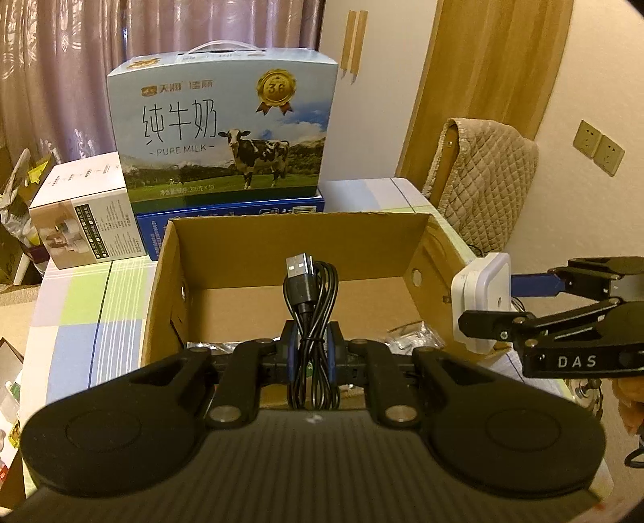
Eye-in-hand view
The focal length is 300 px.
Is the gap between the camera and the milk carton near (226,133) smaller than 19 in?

Yes

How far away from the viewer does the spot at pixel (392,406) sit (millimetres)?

62 mm, roughly.

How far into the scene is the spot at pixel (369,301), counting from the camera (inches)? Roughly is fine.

Roughly 17 in from the viewpoint.

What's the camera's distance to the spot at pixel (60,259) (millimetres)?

Maybe 366 mm.

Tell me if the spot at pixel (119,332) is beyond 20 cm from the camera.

Yes

